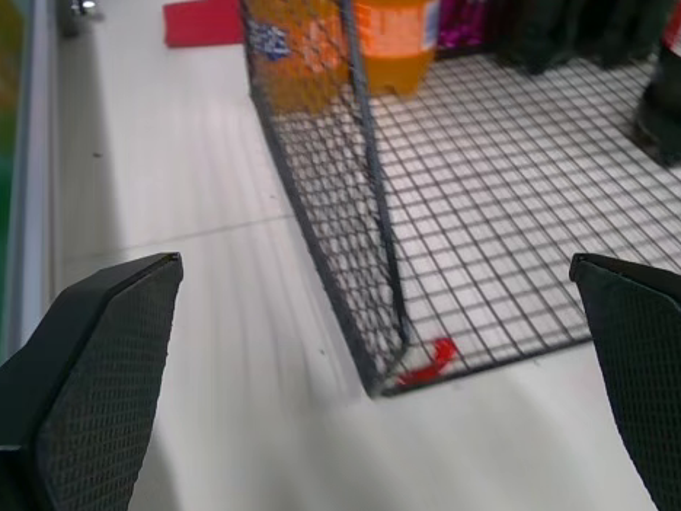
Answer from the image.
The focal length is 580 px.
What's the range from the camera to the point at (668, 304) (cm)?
About 7.8 cm.

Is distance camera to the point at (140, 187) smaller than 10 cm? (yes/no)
no

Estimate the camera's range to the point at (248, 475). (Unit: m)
Maybe 0.216 m.

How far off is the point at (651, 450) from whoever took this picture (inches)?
Maybe 3.2 in.

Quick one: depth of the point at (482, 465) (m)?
About 0.219 m.

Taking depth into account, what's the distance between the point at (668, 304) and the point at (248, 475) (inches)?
roughly 6.9 in

